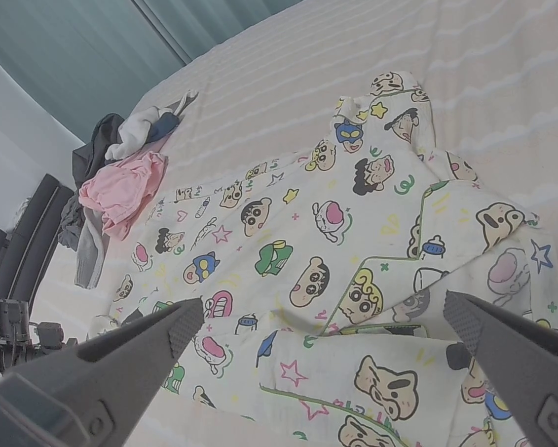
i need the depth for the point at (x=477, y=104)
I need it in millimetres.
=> 221 millimetres.
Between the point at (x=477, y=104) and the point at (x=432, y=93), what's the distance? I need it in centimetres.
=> 6.5 centimetres.
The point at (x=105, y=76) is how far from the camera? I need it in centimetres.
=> 152.6 centimetres.
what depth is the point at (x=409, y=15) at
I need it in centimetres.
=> 36.6 centimetres.
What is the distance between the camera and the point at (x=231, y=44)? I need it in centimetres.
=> 96.6 centimetres.
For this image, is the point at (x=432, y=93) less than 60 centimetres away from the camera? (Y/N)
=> Y.
